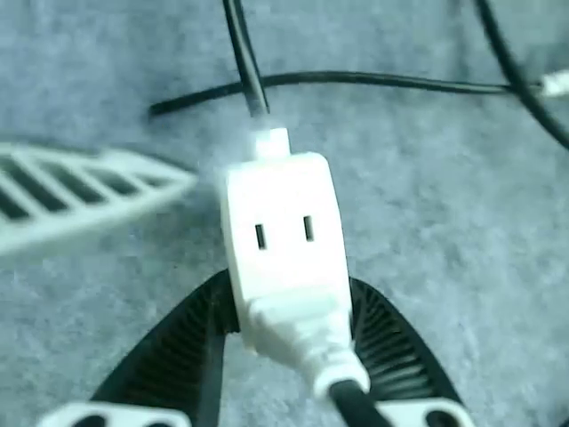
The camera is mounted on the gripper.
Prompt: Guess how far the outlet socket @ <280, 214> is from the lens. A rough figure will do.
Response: ~10 cm

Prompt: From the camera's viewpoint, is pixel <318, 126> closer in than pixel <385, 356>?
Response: no

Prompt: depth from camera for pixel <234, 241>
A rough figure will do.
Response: ~10 cm

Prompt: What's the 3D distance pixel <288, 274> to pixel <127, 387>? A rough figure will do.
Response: ~4 cm

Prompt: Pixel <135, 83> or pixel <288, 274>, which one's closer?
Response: pixel <288, 274>

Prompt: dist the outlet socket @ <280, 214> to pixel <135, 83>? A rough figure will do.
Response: ~7 cm

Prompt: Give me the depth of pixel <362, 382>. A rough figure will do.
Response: ~8 cm

